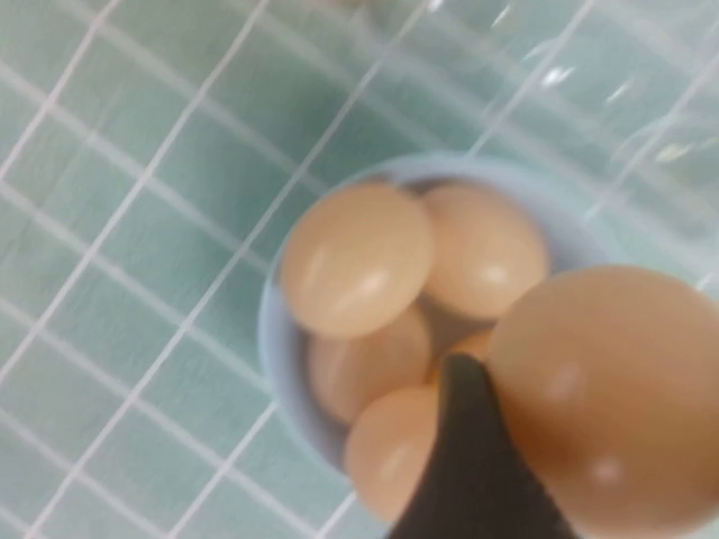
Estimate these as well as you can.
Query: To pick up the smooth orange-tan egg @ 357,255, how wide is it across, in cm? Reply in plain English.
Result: For the smooth orange-tan egg @ 357,255, the width is 4.9cm.
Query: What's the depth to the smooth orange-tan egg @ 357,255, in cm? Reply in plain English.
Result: The smooth orange-tan egg @ 357,255 sits 19.8cm from the camera.
